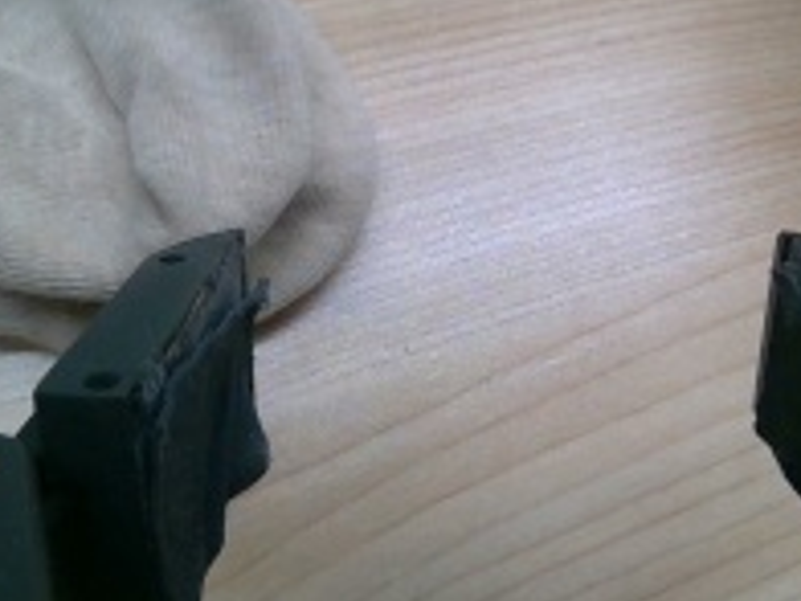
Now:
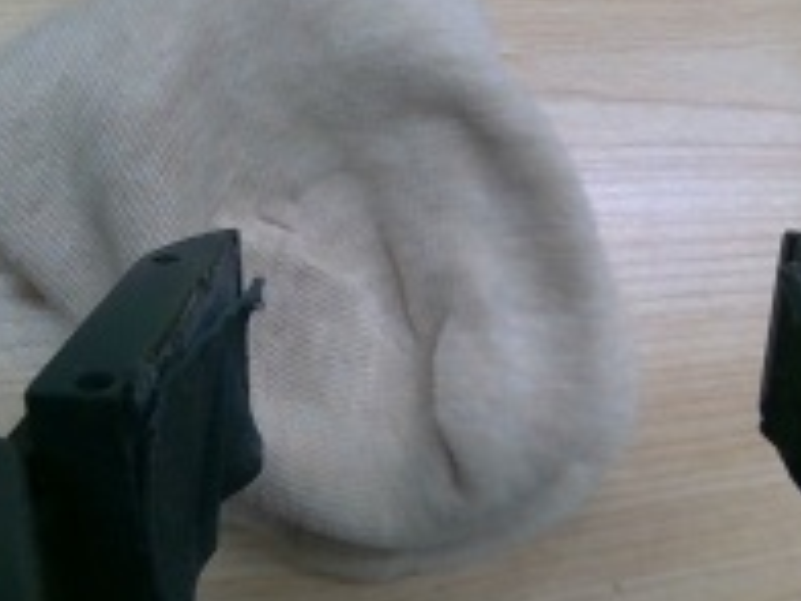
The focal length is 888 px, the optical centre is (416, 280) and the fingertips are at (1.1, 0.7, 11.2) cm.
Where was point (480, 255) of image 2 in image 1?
[164, 32]
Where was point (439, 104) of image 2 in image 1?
out of view
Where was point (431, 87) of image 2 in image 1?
out of view
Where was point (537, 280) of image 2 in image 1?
[225, 46]
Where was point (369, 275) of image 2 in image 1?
[73, 76]
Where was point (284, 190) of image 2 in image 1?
out of view
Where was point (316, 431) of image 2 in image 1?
[36, 209]
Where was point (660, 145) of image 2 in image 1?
out of view
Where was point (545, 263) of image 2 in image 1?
[231, 30]
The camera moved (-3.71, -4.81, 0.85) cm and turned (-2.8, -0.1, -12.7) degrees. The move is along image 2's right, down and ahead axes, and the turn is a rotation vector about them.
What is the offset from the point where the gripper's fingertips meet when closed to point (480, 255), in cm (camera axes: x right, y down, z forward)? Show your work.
Same point in image 1: (164, 32)
Lens distortion: small
Without the rotation = (164, 32) rotated by (2.8, 0.1, 12.7) degrees = (228, -65)
Parallax in y = -65 - 255 = -320 px
Pixels from centre = -65 - 280 = -345 px
Depth = (focal length · move down - pixels from centre · move ahead) / parallax = (888 · (-4.81) - (-345) · 0.85) / (-320) = (-4271.28 - (-293.25)) / (-320) = -3978.03 / (-320) = 12.4 cm
Right of the camera = (x - centre x) · depth / focal length = (480 - 416) · 12.4 / 888 = 0.9 cm
Down from the camera = (y - centre y) · depth / focal length = (255 - 280) · 12.4 / 888 = -0.3 cm
From the fingertips = (right, down, depth) - fingertips = (0.9, -0.3, 12.4) - (1.1, 0.7, 11.2) = (-0.2, -1.0, 1.2) cm
Between the fingers? maybe
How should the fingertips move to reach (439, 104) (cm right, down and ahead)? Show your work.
Same point in image 1: out of view, so can't triangulate
Depth ≈ 12.7 cm
Right of the camera = (x - centre x) · depth / focal length = (439 - 416) · 12.7 / 888 = 0.3 cm
Down from the camera = (y - centre y) · depth / focal length = (104 - 280) · 12.7 / 888 = -2.5 cm
From the fingertips = (right, down, depth) - fingertips = (0.3, -2.5, 12.7) - (1.1, 0.7, 11.2) = (-0.8, -3.2, 1.5) cm
Between the fingers? no
